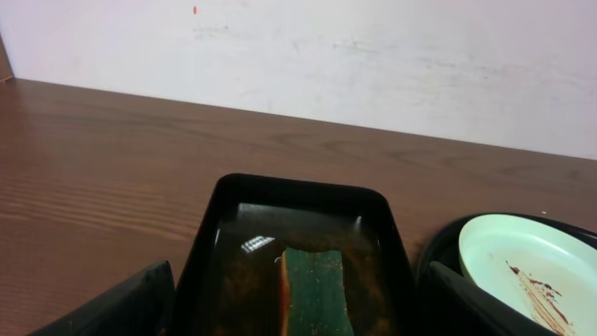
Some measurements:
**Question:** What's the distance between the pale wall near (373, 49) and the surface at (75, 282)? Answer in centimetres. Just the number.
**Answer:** 51.8

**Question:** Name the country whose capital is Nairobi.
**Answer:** Kenya

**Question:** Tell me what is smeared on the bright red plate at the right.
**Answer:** The plate at the right is pale rather than red, and it has reddish-brown smears on it.

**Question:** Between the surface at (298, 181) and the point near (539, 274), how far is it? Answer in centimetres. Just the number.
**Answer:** 27.0

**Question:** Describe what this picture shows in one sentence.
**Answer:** A black tray holding a sponge-like block with a dark green face sits on a brown wooden surface, beside a pale plate with reddish-brown smears in a dark round dish, with a pale wall behind and dark gripper fingers at the lower edges.

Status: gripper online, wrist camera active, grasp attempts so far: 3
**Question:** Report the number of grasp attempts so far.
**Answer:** There have been 3 grasp attempts so far.

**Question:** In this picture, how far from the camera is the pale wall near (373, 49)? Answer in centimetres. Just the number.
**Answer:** 54.2

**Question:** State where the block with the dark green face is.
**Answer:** It is in the black tray.

